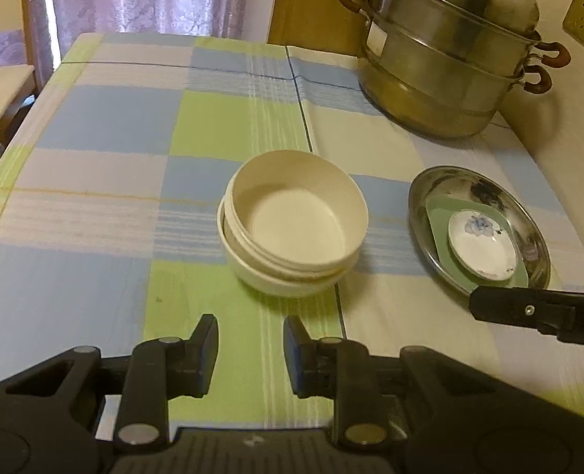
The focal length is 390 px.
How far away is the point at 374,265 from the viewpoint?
0.41 meters

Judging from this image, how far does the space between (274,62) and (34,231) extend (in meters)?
0.49

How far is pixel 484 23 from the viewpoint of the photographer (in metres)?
0.42

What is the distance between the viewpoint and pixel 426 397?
73 millimetres

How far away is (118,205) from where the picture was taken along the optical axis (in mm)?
379

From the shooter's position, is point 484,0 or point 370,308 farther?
point 484,0

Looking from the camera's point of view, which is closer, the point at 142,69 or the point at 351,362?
the point at 351,362

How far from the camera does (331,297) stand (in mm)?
373

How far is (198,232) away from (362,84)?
0.40 metres

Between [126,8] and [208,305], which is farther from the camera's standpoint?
[126,8]

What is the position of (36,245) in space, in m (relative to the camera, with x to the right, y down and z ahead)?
(-0.250, 0.010, 0.325)

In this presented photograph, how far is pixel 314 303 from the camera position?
1.195ft

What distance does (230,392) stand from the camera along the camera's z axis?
0.962 ft

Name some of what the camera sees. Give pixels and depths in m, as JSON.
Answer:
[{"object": "black bar", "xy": [575, 316], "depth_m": 0.137}, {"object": "small white flowered saucer", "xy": [479, 246], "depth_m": 0.451}, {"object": "tall steel steamer pot", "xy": [450, 51], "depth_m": 0.465}, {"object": "round steel plate", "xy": [435, 191], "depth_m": 0.471}, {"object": "green square plate", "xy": [507, 225], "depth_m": 0.476}]

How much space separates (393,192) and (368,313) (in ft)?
0.60

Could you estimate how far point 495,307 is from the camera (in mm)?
181

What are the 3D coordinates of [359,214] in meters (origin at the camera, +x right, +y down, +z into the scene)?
(0.057, -0.019, 0.330)

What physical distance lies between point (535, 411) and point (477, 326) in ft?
1.19
